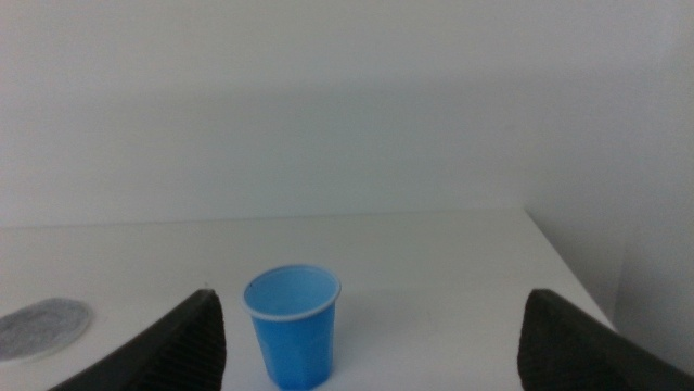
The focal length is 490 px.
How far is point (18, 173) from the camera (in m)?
0.649
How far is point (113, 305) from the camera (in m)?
0.494
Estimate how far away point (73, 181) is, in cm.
65.3
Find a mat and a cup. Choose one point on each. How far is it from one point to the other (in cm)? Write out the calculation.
Mat: pixel (45, 328), depth ≈ 45.9 cm
Cup: pixel (293, 325), depth ≈ 33.2 cm
Offset in the image plane ≈ 24.6 cm
Depth offset = 45.9 - 33.2 = 12.7 cm
Distance = sqrt(offset in the image plane^2 + depth offset^2) = sqrt(24.6^2 + 12.7^2) = 27.7 cm
